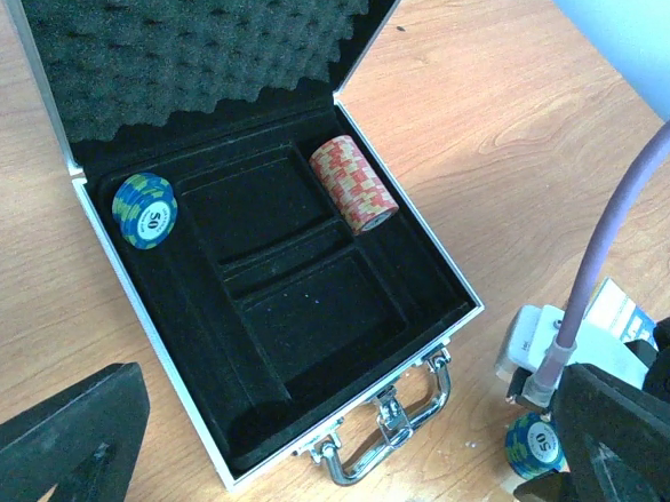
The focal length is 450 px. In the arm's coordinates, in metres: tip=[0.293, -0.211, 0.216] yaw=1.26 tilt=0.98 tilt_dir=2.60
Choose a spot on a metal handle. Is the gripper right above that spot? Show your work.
Metal handle: pixel (396, 427)
Going straight down, the gripper lands at: (244, 442)
Gap right in the image ≈ 0.096 m
Gap up in the image ≈ 0.013 m
Image right, in the arm's axes = (cos(yaw), sin(yaw)) = (cos(1.26), sin(1.26)) = (0.306, 0.952)
Image up, in the arm's axes = (-sin(yaw), cos(yaw)) = (-0.952, 0.306)
Move = gap right * image right + gap up * image up = 0.096 * (0.306, 0.952) + 0.013 * (-0.952, 0.306) = (0.017, 0.095) m
Goal = tip + move = (0.293, -0.211) + (0.017, 0.095) = (0.310, -0.116) m
Distance to move = sqrt(0.017^2 + 0.095^2) = 0.097 m
Lined up (within 0.02 m)? 0.097 >= 0.02, so no
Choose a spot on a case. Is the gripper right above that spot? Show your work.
Case: pixel (285, 319)
Going straight down, the gripper lands at: (244, 442)
Gap right in the image ≈ 0.021 m
Gap up in the image ≈ 0.078 m
Image right, in the arm's axes = (cos(yaw), sin(yaw)) = (cos(1.26), sin(1.26)) = (0.306, 0.952)
Image up, in the arm's axes = (-sin(yaw), cos(yaw)) = (-0.952, 0.306)
Move = gap right * image right + gap up * image up = 0.021 * (0.306, 0.952) + 0.078 * (-0.952, 0.306) = (-0.068, 0.044) m
Goal = tip + move = (0.293, -0.211) + (-0.068, 0.044) = (0.225, -0.167) m
Distance to move = sqrt((-0.068)^2 + 0.044^2) = 0.081 m
Lined up (within 0.02 m)? 0.081 >= 0.02, so no
